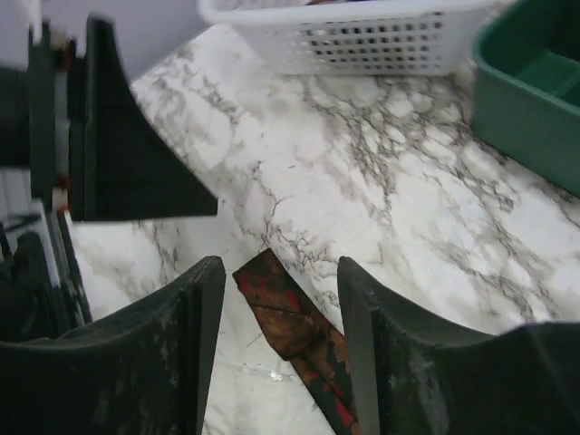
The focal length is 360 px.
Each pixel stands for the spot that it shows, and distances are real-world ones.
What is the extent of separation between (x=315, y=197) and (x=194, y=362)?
240 mm

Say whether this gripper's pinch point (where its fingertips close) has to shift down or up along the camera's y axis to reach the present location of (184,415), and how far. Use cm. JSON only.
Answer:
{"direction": "down", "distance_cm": 2.9}

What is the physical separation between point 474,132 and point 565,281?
133mm

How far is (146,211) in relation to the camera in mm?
203

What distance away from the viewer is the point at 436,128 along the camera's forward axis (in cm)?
31.5

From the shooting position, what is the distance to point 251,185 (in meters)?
0.349

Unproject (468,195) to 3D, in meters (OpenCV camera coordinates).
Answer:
(0.140, -0.020, 0.281)

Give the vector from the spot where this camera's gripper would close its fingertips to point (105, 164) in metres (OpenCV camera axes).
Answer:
(-0.092, -0.049, 0.035)

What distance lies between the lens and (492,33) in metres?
0.241

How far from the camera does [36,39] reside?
0.544 feet

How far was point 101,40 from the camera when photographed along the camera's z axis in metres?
0.168

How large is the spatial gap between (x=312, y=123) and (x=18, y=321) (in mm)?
344

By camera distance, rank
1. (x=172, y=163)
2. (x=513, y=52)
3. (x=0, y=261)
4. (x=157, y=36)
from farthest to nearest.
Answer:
(x=157, y=36) > (x=0, y=261) > (x=513, y=52) > (x=172, y=163)

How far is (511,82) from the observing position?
21.6cm

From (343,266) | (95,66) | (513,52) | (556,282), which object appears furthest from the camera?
(513,52)

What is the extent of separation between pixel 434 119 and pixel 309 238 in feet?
0.514

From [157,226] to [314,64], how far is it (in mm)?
229

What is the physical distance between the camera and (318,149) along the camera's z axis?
1.126ft

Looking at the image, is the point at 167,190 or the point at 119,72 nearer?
the point at 119,72

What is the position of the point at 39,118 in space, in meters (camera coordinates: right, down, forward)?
(-0.122, -0.049, 0.169)

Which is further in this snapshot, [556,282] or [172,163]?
[556,282]

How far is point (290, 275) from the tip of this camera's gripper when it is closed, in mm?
152

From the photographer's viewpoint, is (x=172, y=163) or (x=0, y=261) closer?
(x=172, y=163)

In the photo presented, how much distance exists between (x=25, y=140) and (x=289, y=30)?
218 millimetres

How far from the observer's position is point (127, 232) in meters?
0.373

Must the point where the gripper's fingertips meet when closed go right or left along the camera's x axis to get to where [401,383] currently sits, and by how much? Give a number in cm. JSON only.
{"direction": "right", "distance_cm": 2.2}

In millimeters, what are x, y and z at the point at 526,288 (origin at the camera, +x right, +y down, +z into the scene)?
(162, 47, 243)
